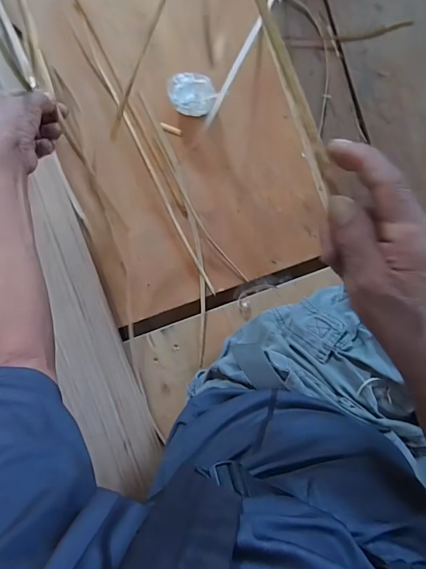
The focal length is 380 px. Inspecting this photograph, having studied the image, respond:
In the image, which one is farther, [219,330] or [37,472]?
[219,330]

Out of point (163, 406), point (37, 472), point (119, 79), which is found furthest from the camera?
point (163, 406)

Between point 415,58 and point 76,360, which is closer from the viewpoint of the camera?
point 76,360

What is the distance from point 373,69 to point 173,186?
578 mm

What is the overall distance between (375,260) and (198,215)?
36.4 cm

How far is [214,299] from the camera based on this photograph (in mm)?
571

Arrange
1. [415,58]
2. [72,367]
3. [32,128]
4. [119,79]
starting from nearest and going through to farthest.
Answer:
[32,128] → [72,367] → [119,79] → [415,58]

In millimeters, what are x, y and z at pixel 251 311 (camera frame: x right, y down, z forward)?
(57, 40, 571)

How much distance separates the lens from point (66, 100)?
0.549 m

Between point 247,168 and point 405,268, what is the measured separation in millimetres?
378

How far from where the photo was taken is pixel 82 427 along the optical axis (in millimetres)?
483

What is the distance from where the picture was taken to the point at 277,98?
0.536 meters

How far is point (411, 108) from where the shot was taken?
0.804 meters

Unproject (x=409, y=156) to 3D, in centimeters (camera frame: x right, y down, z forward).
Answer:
(42.3, -27.4, 81.4)

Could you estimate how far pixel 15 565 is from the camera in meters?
0.174

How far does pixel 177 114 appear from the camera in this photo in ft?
1.770

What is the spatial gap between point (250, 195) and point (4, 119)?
0.318 meters

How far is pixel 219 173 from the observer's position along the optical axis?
55.0 cm

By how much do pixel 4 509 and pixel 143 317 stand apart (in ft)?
1.246

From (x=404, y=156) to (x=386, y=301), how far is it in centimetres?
73.3

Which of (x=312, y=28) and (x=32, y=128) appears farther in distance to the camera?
(x=312, y=28)

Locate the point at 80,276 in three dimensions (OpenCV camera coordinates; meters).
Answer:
(-0.188, -0.011, 0.534)

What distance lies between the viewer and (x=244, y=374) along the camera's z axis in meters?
0.442
